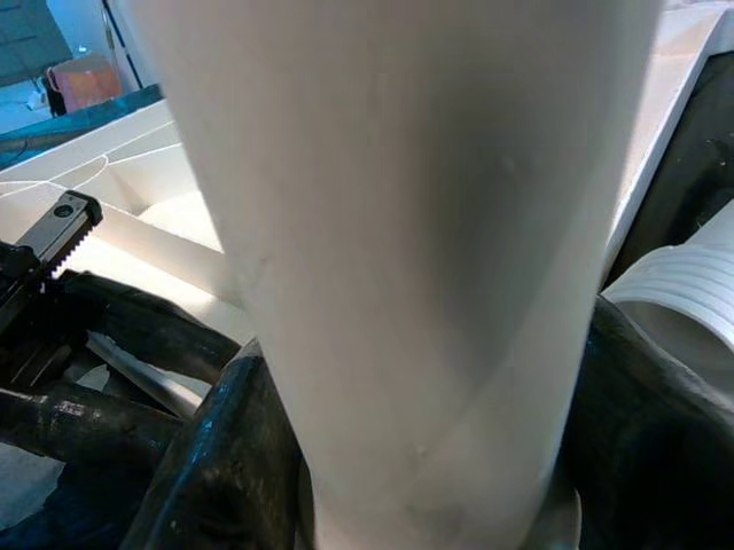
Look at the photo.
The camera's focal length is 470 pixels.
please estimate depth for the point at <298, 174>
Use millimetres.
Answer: Roughly 49 millimetres.
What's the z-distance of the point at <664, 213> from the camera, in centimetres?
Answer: Roughly 23.1 centimetres.
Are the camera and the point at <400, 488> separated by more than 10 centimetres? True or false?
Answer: False.
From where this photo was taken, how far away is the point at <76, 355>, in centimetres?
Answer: Roughly 15.2 centimetres.
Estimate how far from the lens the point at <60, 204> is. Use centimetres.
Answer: Roughly 16.5 centimetres.
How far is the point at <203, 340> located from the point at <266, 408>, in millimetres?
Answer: Roughly 100 millimetres.
